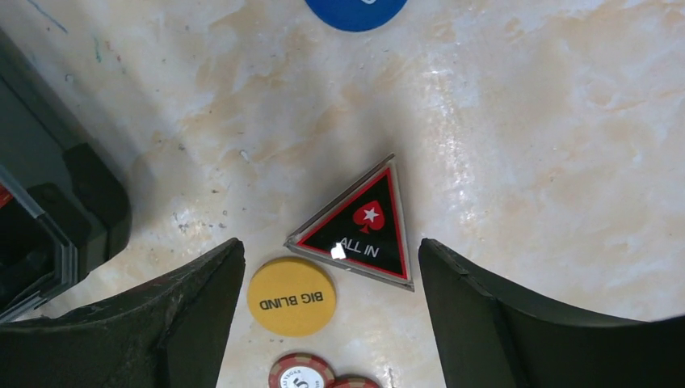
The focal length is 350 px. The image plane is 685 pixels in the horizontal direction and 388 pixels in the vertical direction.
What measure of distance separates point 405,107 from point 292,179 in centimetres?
6.2

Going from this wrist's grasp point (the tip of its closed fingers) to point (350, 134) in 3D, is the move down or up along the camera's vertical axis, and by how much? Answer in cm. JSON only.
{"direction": "up", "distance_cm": 4.9}

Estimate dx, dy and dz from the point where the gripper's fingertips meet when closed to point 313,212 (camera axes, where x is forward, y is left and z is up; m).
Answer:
(0.025, 0.011, 0.013)

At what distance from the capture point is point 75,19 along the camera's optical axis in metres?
0.149

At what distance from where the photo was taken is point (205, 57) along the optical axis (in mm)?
153

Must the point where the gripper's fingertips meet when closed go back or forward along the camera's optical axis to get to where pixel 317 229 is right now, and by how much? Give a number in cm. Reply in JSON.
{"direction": "forward", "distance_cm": 2.2}

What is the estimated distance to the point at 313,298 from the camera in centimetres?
18.6

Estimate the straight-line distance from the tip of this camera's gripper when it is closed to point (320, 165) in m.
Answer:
0.040

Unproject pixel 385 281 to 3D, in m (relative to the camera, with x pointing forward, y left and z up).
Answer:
(0.179, -0.022, -0.044)

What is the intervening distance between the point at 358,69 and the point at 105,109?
119mm

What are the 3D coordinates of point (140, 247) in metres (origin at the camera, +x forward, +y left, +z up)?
(0.184, 0.107, -0.027)

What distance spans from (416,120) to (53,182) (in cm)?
15.0

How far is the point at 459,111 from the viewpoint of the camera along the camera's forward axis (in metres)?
0.157

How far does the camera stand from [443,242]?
177 millimetres

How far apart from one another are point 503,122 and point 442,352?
0.337 ft

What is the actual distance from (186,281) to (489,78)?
0.142 metres

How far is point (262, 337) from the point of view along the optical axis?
20.0cm

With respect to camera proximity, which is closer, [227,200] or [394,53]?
[394,53]

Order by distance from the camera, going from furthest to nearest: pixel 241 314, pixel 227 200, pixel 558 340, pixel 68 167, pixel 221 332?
pixel 241 314, pixel 227 200, pixel 68 167, pixel 221 332, pixel 558 340

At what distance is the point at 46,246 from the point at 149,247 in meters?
0.047

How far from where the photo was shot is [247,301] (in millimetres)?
190

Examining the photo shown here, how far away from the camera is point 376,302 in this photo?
19.0 cm

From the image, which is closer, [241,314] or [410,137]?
[410,137]

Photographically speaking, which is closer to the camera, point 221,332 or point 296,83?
point 221,332

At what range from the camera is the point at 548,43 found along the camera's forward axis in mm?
147

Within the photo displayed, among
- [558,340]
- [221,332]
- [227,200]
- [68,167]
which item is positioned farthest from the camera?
[227,200]

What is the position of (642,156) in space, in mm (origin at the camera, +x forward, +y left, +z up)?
(160, -139, 19)
